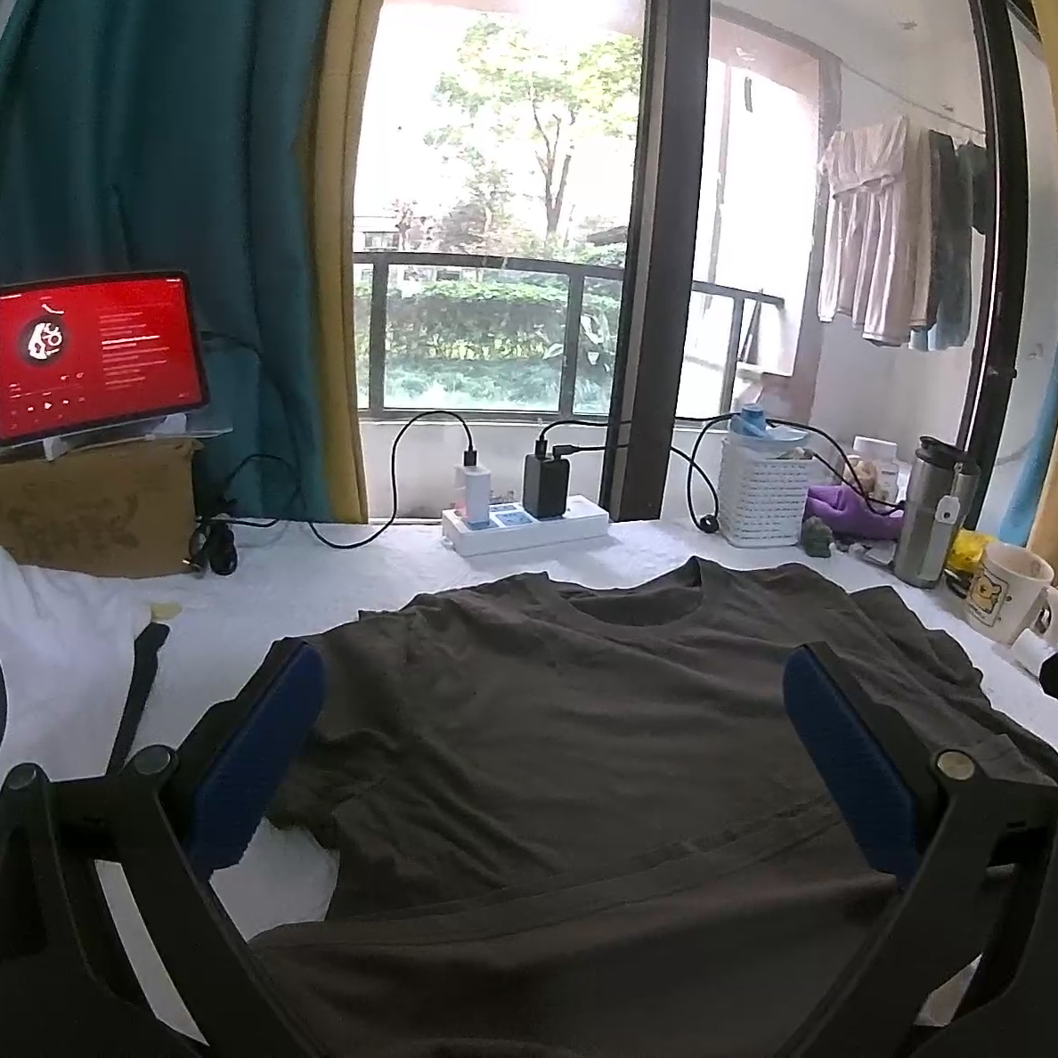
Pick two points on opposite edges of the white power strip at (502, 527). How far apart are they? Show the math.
Physical span ≈ 19.3 cm
Opposite edges: (444, 534), (608, 515)
Span in pixels = √((608 − 444)² + (534 − 515)²) = 165 px
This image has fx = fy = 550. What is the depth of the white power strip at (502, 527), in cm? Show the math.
Distance from the camera = focal length × physical span / span in pixels = 550 × 19.3 / 165 = 64.3 cm
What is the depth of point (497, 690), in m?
0.368
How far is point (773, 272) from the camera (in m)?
2.231
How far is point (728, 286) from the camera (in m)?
2.383
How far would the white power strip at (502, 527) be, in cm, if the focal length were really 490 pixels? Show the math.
Distance from the camera = focal length × physical span / span in pixels = 490 × 19.3 / 165 = 57.3 cm
